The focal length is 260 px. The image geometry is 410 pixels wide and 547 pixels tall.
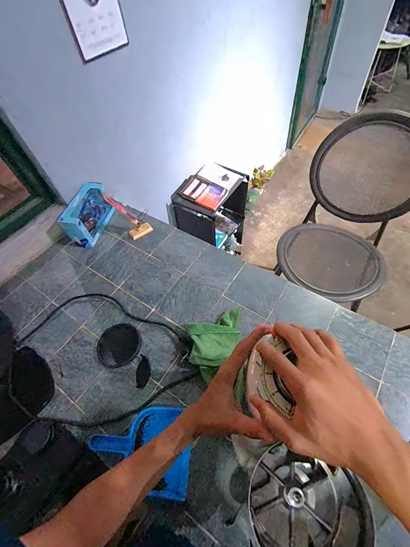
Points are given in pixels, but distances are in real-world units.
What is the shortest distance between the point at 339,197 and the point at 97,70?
104.6cm

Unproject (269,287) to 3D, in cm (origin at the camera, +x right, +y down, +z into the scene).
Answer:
(19.6, 4.1, 77.6)

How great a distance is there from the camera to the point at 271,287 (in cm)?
77.4

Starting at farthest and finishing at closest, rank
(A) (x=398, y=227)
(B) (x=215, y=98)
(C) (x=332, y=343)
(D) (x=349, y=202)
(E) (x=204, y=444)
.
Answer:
1. (A) (x=398, y=227)
2. (B) (x=215, y=98)
3. (D) (x=349, y=202)
4. (E) (x=204, y=444)
5. (C) (x=332, y=343)

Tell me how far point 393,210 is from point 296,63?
1989 millimetres

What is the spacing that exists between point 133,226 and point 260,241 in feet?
4.884

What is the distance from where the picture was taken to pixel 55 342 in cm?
76.6

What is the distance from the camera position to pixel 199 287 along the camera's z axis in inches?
31.91

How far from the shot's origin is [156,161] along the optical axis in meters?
1.613

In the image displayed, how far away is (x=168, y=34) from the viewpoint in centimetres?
109.2

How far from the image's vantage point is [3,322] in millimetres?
756

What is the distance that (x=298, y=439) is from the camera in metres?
0.262

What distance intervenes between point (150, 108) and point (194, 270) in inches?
38.80

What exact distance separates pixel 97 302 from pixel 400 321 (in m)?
1.837

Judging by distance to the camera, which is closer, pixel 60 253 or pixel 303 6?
pixel 60 253

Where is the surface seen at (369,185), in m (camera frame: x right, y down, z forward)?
(0.660, -0.353, 1.012)

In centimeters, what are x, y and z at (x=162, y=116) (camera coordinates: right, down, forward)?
(-23.4, -86.4, 140.6)

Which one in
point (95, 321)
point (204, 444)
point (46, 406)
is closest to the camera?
point (204, 444)

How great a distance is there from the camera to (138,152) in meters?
1.472

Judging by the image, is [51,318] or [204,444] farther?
[51,318]

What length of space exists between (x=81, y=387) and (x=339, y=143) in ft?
3.960

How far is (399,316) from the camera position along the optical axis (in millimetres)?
1664
